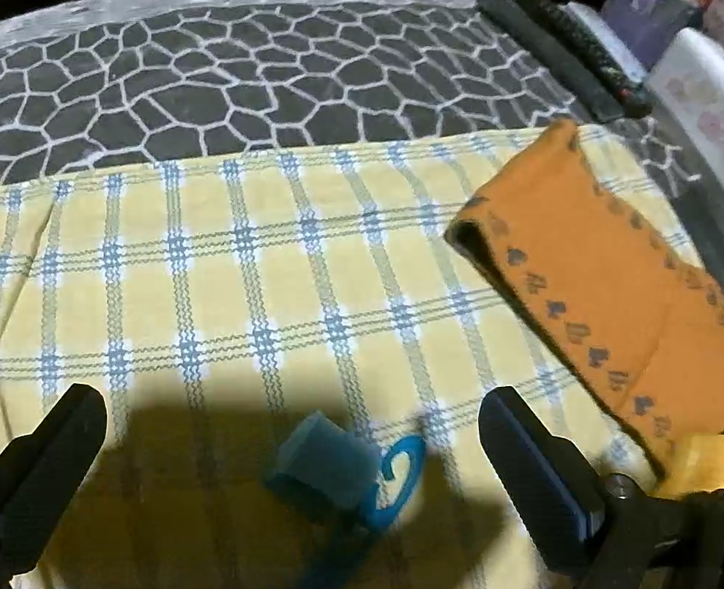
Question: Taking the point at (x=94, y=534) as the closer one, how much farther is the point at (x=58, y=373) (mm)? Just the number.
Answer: 21

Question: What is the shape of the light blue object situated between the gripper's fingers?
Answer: It is roughly cube-shaped.

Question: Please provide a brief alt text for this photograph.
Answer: Robot gripper above a tabletop with assorted cloths

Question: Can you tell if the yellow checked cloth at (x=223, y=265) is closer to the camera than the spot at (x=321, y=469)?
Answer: No

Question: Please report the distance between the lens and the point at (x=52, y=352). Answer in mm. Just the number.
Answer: 147

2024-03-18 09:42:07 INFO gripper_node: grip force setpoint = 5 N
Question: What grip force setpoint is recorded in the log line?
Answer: 5 N

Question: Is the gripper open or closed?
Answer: It is open.

